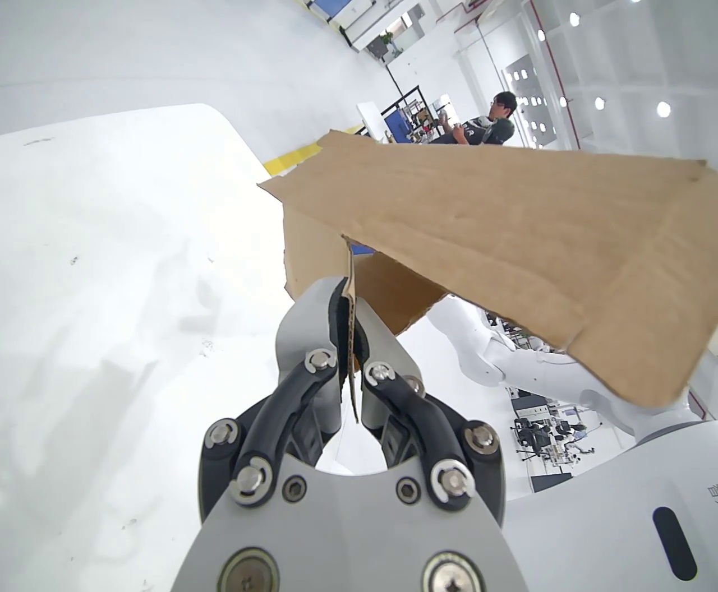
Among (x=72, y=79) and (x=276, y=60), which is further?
(x=276, y=60)

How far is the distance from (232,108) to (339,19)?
5.12 metres

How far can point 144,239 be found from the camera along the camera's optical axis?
327 mm

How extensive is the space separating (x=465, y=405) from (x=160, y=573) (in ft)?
12.99

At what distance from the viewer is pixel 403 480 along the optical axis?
0.06 m

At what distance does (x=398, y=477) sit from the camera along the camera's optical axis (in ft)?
0.20

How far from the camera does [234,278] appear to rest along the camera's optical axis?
420mm

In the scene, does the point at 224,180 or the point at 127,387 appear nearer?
the point at 127,387

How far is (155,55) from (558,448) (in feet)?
25.45

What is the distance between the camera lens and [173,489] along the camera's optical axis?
0.26m

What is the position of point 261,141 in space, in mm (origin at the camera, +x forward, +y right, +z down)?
(1862, -623, -1146)

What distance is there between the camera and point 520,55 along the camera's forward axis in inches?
218.17

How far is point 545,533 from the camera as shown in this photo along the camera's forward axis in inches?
12.69

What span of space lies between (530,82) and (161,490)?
8.70m

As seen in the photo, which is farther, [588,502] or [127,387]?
[588,502]

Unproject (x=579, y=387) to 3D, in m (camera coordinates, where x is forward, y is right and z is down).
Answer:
(0.453, 0.406, 0.149)

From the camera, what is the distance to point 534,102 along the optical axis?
5.83 meters

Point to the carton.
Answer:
[505,236]
